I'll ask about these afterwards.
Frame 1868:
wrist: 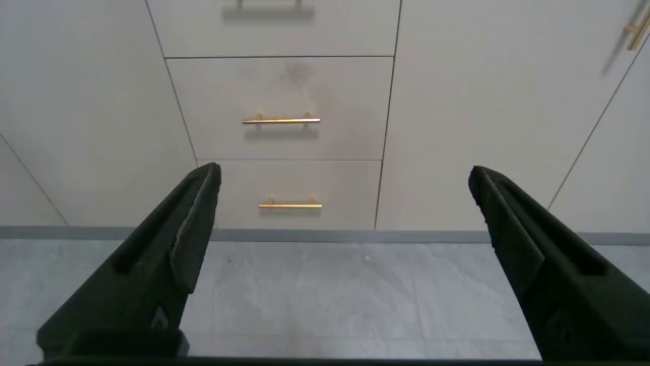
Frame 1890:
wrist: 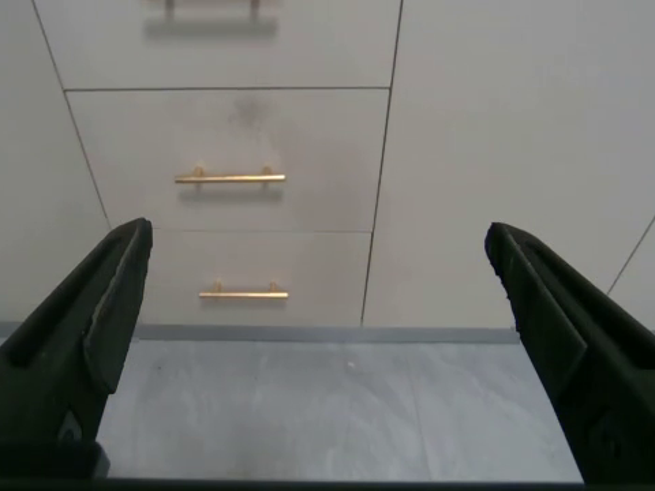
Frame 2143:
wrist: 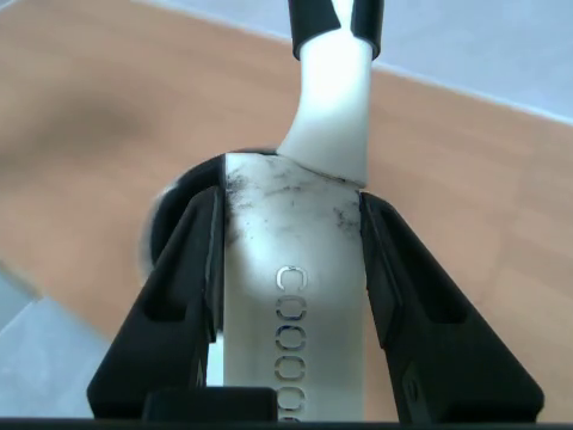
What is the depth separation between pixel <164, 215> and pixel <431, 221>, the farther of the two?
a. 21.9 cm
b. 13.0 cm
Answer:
a. 21.9 cm
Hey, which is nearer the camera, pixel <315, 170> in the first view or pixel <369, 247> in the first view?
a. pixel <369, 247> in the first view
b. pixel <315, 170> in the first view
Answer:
b. pixel <315, 170> in the first view
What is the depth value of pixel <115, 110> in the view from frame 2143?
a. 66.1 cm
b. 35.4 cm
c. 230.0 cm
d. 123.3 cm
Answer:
a. 66.1 cm
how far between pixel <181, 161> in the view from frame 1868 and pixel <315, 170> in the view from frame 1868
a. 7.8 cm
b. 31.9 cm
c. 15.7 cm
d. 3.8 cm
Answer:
b. 31.9 cm
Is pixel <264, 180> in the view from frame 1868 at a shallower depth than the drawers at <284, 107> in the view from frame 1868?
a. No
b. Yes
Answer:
a. No
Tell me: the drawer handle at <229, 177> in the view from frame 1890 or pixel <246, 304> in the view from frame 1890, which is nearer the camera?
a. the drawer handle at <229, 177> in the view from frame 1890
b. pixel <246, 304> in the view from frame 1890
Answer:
a. the drawer handle at <229, 177> in the view from frame 1890
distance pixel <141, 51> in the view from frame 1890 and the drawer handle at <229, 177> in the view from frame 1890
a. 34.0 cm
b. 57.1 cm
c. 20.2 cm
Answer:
c. 20.2 cm
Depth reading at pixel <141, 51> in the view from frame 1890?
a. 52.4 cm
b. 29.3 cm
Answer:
a. 52.4 cm
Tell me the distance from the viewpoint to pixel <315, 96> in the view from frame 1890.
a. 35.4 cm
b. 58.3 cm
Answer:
b. 58.3 cm
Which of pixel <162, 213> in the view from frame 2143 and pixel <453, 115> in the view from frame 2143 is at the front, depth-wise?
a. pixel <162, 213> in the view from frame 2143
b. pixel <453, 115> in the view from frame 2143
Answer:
a. pixel <162, 213> in the view from frame 2143
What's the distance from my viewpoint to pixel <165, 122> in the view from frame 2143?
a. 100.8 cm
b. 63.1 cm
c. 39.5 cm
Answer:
b. 63.1 cm
